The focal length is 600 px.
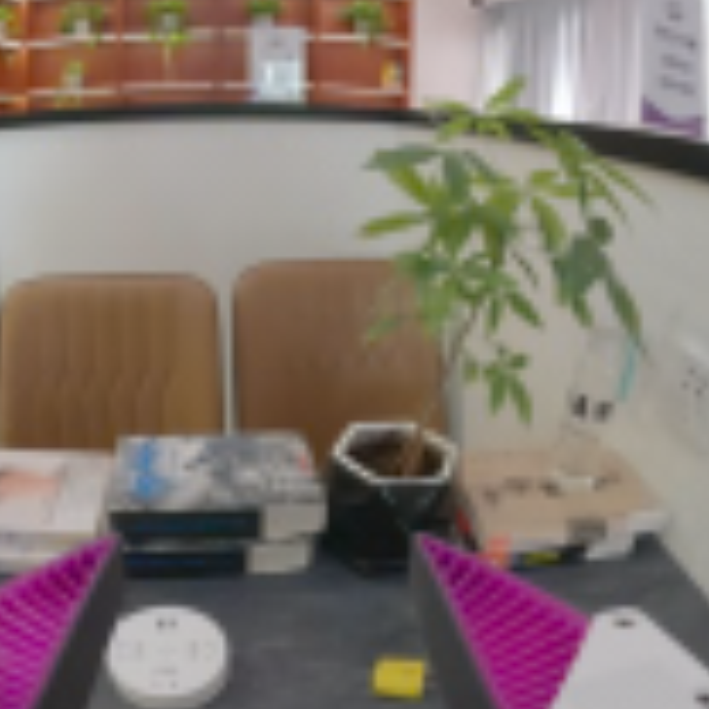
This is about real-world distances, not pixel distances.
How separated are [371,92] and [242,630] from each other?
464.5 centimetres

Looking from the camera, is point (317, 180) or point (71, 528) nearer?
point (71, 528)

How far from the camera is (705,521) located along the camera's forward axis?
0.549 metres

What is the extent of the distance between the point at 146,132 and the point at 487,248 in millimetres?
1151

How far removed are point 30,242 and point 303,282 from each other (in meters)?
0.845

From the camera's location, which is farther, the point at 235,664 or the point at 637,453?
the point at 637,453

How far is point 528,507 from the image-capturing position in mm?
615

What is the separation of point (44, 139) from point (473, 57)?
12.983ft

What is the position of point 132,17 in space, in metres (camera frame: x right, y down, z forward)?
(-1.668, -2.660, 3.919)

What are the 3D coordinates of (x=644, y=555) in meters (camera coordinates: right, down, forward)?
(0.343, 0.234, 0.604)

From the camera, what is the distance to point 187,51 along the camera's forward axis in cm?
413.0

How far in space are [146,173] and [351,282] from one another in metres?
0.675

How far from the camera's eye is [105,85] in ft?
13.422

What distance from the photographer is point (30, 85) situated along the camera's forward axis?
3948mm

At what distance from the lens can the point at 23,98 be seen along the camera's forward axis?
3.925 metres

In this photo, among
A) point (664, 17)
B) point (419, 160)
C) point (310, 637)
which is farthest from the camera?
point (664, 17)

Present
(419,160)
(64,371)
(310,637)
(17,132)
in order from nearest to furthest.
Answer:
(310,637)
(419,160)
(64,371)
(17,132)

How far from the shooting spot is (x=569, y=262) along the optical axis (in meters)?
0.414

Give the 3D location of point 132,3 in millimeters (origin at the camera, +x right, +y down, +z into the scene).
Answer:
(-1663, -2770, 3875)

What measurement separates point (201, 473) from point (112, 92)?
4.519 meters

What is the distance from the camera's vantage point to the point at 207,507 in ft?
1.724

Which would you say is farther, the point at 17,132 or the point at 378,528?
the point at 17,132

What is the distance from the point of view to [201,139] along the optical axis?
1.415 metres
